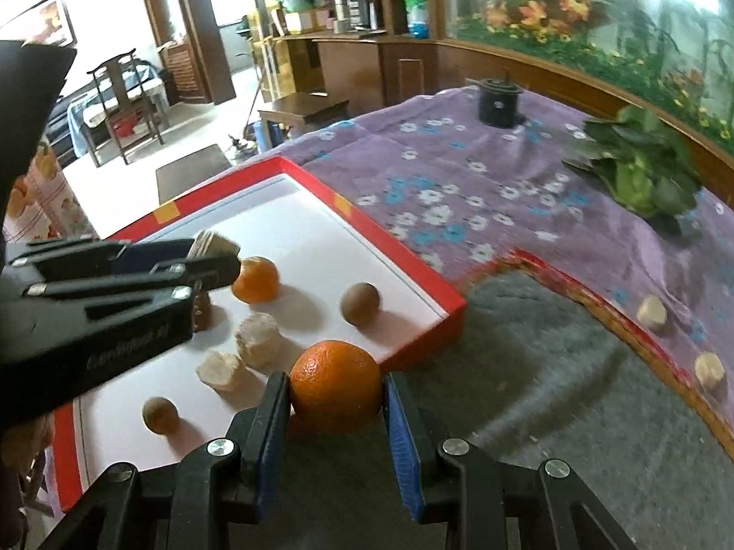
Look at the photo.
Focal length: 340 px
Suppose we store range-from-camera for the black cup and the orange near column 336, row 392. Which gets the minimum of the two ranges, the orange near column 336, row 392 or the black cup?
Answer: the orange
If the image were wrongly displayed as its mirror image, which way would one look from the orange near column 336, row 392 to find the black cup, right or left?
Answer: left
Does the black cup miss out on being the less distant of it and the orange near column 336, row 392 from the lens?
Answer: yes
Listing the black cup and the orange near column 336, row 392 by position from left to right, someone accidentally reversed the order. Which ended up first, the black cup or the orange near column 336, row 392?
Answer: the black cup
